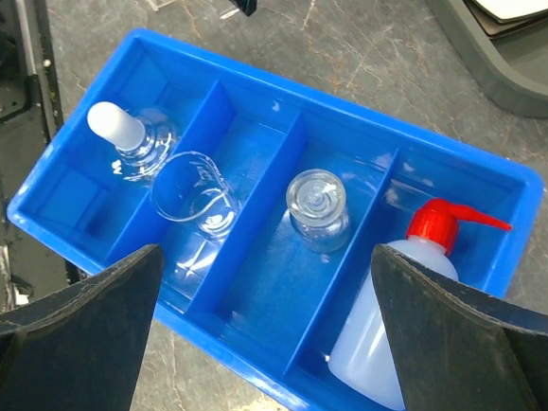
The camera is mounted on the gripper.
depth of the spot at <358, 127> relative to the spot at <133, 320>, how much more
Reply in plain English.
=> The distance from the camera to the spot at <358, 127> exceeds that to the spot at <133, 320> by 15.3 centimeters.
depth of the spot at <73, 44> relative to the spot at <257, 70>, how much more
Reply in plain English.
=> The distance from the camera to the spot at <73, 44> exceeds that to the spot at <257, 70> by 16.9 centimeters.
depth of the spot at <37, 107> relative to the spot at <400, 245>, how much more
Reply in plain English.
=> The distance from the camera to the spot at <37, 107> exceeds that to the spot at <400, 245> by 17.0 centimeters.
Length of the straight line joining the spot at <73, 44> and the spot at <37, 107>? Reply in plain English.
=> The straight-line distance between the spot at <73, 44> and the spot at <37, 107> is 9.4 centimeters.
